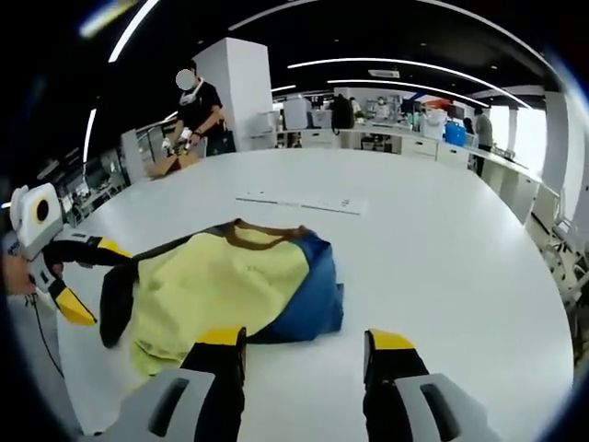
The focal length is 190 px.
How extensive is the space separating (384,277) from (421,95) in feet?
20.813

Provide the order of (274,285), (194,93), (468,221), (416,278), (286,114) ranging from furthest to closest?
(286,114) → (194,93) → (468,221) → (416,278) → (274,285)

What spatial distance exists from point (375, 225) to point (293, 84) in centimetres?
644.4

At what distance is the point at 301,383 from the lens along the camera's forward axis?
0.409 feet

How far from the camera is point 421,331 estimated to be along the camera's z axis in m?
0.147

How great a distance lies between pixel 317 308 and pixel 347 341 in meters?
0.043

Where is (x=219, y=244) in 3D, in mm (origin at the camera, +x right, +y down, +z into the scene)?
(-116, 8, 255)

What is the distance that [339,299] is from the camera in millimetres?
172

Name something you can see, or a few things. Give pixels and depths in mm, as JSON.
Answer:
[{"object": "shirt", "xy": [225, 281], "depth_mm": 175}]

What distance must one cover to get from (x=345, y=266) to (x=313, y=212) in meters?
0.146

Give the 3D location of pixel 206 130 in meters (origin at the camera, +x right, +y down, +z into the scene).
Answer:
(-0.768, -0.869, 1.248)

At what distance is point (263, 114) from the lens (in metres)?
2.243

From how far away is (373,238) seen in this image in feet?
0.891

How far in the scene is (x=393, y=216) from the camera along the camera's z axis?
316mm

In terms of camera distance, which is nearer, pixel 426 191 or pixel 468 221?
pixel 468 221

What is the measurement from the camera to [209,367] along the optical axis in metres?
0.061

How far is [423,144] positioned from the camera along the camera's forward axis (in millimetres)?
1582

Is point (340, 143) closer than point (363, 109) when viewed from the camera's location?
Yes
